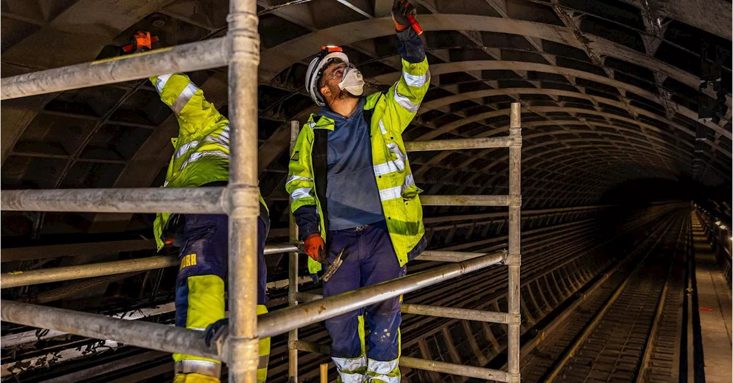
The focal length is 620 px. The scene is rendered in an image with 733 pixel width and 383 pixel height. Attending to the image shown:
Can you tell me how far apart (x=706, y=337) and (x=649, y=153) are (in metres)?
8.37

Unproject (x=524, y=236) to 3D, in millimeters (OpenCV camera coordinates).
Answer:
(4996, 1428, 19656)

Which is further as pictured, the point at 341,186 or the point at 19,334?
the point at 19,334

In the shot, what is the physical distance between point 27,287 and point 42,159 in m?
1.36

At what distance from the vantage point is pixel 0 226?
6.38m

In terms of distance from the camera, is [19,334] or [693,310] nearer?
[19,334]

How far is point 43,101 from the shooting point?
5.61 metres

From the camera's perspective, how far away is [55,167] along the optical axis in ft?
22.1

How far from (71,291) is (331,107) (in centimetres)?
436

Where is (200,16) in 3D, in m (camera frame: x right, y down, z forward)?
(-1.67, -1.76, 6.27)

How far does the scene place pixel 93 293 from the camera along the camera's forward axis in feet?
24.4

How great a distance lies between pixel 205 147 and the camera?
3.19 metres

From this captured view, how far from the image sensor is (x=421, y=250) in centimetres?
367

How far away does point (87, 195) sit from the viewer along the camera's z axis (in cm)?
193

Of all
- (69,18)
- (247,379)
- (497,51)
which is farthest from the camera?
(497,51)

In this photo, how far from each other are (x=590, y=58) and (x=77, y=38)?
5686mm

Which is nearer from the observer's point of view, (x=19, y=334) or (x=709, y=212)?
(x=19, y=334)

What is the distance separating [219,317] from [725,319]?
1289 centimetres

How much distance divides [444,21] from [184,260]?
5164mm

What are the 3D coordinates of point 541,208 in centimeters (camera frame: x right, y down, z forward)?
(680, 67, 2422)

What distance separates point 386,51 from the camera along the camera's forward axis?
8289mm

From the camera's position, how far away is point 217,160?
309 cm

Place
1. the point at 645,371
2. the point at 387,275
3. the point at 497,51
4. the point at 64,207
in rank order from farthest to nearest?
the point at 645,371 > the point at 497,51 > the point at 387,275 > the point at 64,207
